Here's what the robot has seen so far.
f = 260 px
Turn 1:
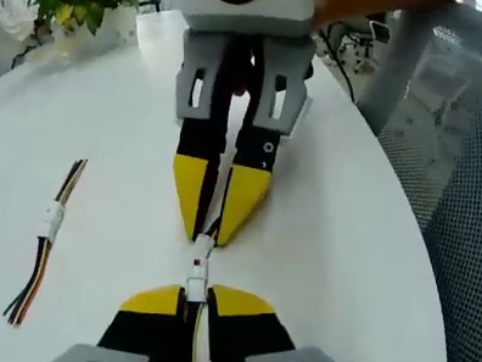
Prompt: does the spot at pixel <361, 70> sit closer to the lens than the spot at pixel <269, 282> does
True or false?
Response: False.

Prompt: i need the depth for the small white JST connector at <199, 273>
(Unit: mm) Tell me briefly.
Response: Looks like 130 millimetres.

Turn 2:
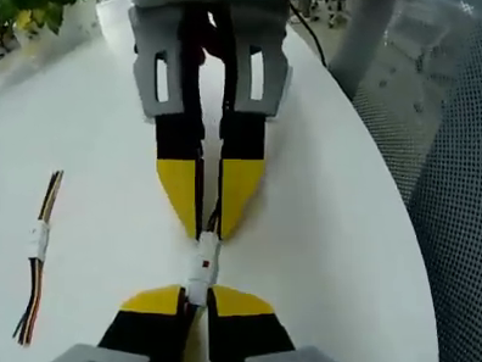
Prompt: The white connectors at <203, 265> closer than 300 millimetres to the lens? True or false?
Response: True.

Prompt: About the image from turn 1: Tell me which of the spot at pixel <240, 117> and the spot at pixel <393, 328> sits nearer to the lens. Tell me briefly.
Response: The spot at pixel <393, 328> sits closer.

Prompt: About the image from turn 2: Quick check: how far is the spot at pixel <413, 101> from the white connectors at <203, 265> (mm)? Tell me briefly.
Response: Close to 2201 millimetres.

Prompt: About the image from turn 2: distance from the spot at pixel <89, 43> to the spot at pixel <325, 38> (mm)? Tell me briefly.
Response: Estimated: 2618 millimetres.

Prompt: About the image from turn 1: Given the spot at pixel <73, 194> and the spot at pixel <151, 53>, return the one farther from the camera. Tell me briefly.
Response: The spot at pixel <151, 53> is further away.

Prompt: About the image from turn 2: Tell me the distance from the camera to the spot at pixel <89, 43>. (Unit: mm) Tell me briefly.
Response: 498 millimetres or so.

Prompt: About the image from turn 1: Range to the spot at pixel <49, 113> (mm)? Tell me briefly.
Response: Maybe 298 millimetres.

